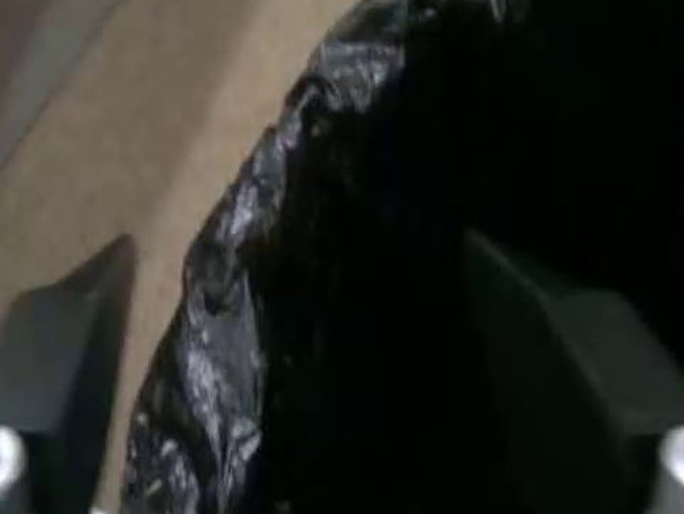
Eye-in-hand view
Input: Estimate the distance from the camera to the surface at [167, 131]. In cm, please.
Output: approx. 49 cm
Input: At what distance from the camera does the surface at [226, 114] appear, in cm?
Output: approx. 49 cm
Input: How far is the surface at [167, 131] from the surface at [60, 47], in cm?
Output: approx. 11 cm
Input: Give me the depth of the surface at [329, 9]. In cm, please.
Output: approx. 52 cm
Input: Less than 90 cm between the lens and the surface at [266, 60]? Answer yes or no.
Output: yes
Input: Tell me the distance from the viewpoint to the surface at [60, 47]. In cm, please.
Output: approx. 52 cm
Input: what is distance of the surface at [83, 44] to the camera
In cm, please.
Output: approx. 53 cm
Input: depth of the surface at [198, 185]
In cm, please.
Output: approx. 48 cm
